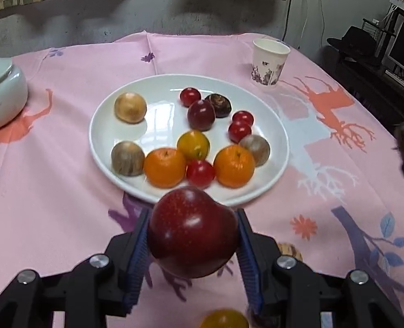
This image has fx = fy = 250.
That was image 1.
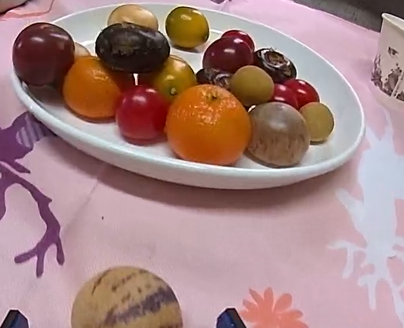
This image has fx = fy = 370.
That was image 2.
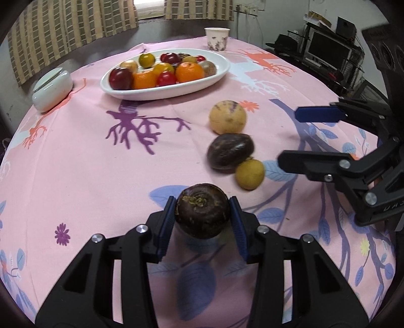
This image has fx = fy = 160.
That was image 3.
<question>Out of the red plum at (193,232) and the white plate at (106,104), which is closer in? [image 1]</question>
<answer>The closer one is the red plum.</answer>
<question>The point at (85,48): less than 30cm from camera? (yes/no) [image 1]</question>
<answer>No</answer>
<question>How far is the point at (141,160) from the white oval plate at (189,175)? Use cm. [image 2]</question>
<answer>My estimate is 2.3cm.</answer>
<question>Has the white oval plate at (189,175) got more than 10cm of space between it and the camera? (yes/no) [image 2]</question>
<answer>Yes</answer>
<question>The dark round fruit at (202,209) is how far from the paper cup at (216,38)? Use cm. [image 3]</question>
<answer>approx 44.9cm</answer>
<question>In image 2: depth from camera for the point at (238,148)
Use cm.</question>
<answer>Roughly 19.3cm from the viewpoint.</answer>
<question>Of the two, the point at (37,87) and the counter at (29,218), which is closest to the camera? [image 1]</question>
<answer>The closer one is the counter at (29,218).</answer>
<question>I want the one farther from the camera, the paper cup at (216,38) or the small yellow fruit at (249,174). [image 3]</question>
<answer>The paper cup is further away.</answer>
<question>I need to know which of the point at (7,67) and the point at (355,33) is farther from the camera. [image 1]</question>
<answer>It's the point at (355,33).</answer>
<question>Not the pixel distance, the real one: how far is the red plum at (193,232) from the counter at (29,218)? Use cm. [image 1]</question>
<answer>Just about 22.0cm.</answer>
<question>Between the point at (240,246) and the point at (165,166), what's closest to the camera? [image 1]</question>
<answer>The closer one is the point at (240,246).</answer>
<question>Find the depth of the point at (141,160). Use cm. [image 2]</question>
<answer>Its depth is about 16.2cm.</answer>
